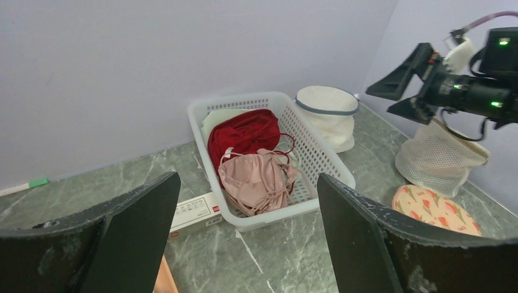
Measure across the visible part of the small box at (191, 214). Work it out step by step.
Actual span: about 6.1 cm
Endpoints: (186, 200), (197, 231)
Span in pixels = sqrt((197 - 186)^2 + (231 - 200)^2) = 33 px
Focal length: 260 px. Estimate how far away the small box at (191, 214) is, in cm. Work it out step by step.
Distance from the camera = focal length * actual span / span in pixels = 260 * 6.1 / 33 = 48.1 cm
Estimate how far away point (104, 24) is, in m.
0.43
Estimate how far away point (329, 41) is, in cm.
72.2
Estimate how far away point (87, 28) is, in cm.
42.5
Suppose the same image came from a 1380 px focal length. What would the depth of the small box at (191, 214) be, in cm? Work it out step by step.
Distance from the camera = focal length * actual span / span in pixels = 1380 * 6.1 / 33 = 255.1 cm
